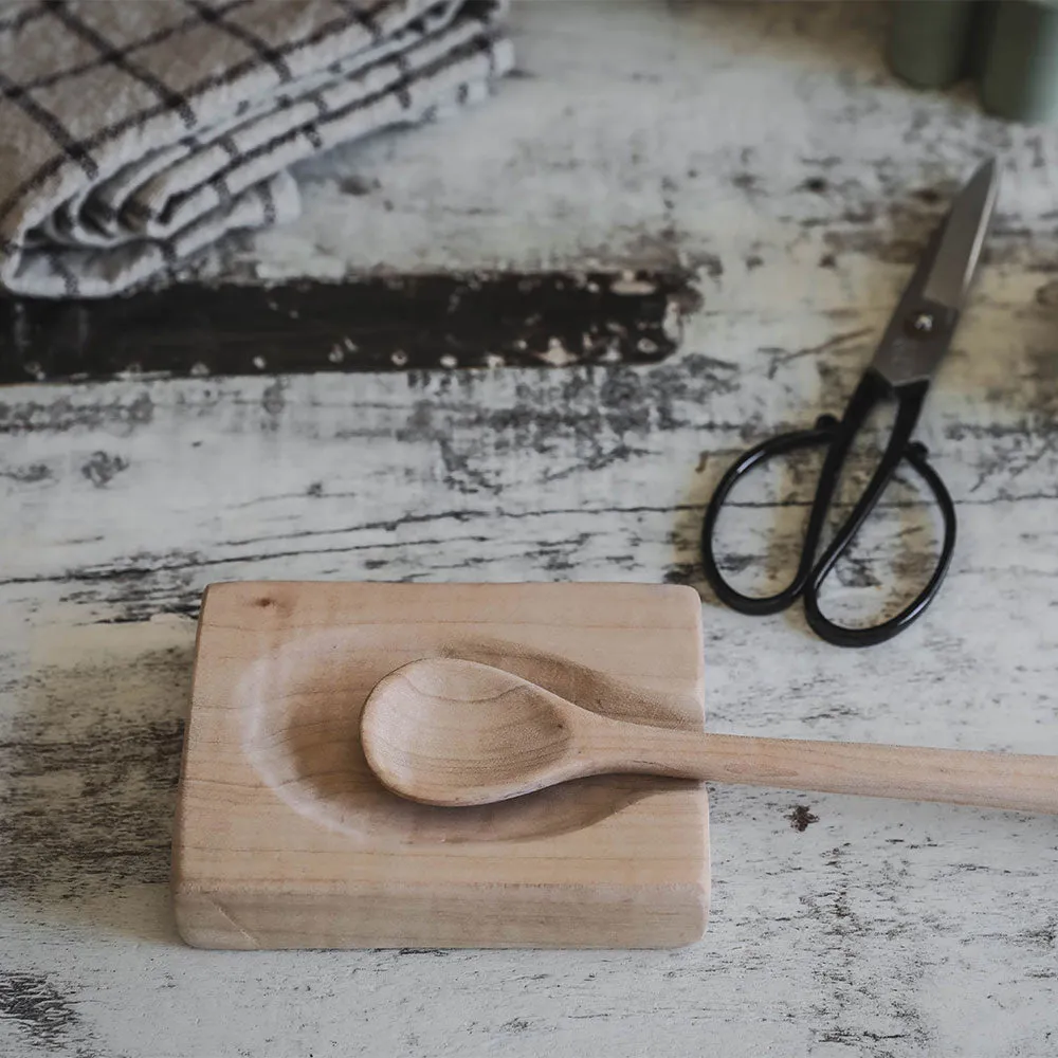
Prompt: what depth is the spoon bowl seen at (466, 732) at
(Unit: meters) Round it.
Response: 0.55 m.

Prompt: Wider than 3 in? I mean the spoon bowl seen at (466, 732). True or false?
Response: False.

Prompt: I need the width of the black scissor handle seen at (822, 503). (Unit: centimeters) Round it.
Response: 8 cm.

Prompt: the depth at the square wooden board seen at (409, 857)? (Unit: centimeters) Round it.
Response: 53 cm.

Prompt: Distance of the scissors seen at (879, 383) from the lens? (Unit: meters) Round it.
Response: 0.63 m.

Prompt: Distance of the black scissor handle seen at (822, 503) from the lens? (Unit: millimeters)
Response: 605 mm.

